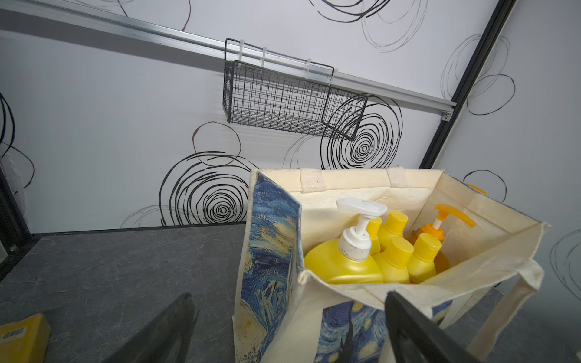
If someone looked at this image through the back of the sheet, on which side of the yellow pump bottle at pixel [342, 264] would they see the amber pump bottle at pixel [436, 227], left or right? Left.
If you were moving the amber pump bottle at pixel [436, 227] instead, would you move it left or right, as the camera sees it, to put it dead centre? Left.
